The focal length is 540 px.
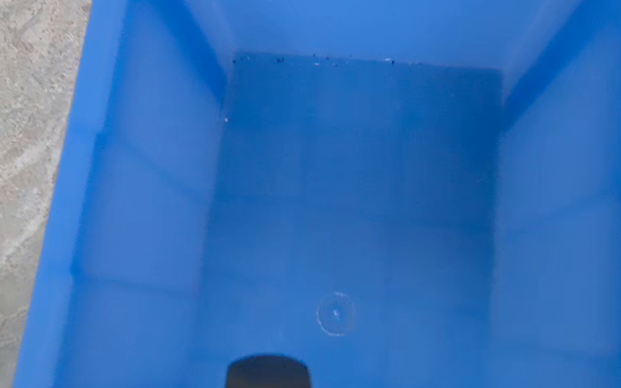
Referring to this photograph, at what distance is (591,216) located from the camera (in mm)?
148

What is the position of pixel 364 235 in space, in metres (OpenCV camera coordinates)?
(0.022, 0.017, 0.237)

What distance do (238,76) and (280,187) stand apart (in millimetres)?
56

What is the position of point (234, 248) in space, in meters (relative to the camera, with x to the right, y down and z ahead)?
(-0.035, 0.023, 0.241)

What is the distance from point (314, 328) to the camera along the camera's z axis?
0.762ft

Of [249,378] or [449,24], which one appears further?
[449,24]

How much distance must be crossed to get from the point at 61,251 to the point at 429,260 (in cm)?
14.8

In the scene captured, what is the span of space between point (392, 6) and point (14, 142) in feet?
0.634

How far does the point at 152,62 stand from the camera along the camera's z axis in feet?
0.578

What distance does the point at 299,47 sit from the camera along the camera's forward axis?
247mm

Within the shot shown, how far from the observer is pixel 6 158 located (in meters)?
0.262

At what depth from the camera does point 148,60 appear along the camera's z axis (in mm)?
173

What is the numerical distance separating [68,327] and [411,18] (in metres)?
0.163

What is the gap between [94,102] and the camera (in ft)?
0.497

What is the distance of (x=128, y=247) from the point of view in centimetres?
17.3

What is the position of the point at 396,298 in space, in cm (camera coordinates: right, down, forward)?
(3.5, 4.1, 23.2)

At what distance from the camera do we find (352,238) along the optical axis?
0.779 ft

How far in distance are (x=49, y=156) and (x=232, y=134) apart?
94mm
